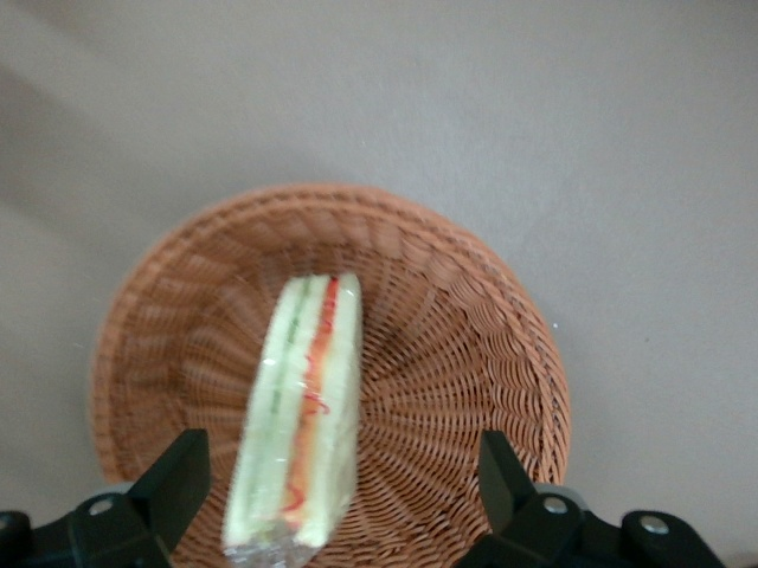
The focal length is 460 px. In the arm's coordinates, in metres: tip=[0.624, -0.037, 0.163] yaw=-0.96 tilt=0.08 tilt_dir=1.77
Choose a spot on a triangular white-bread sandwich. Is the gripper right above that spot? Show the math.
Triangular white-bread sandwich: at (302, 414)
Spot straight below the gripper: (380, 338)
Gap right in the image ≈ -0.032 m
Gap up in the image ≈ -0.018 m
Image right, in the arm's axes = (cos(yaw), sin(yaw)) = (cos(-0.96), sin(-0.96)) = (0.574, -0.819)
Image up, in the arm's axes = (-sin(yaw), cos(yaw)) = (0.819, 0.574)
Move = gap right * image right + gap up * image up = -0.032 * (0.574, -0.819) + (-0.018) * (0.819, 0.574) = (-0.033, 0.016) m
Target = tip + move = (0.624, -0.037) + (-0.033, 0.016) = (0.591, -0.021) m
Length of the move = sqrt((-0.033)^2 + 0.016^2) = 0.037 m
Lined up (within 0.02 m)? 0.037 >= 0.02, so no
